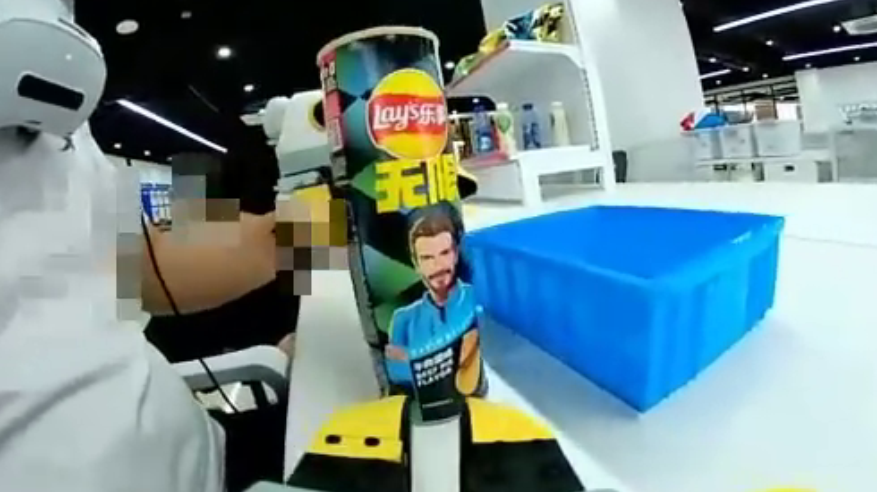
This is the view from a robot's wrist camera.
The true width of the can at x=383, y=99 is 5.5 cm.
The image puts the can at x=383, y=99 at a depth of 16.5 cm.
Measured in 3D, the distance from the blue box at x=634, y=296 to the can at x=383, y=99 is 14.4 cm.
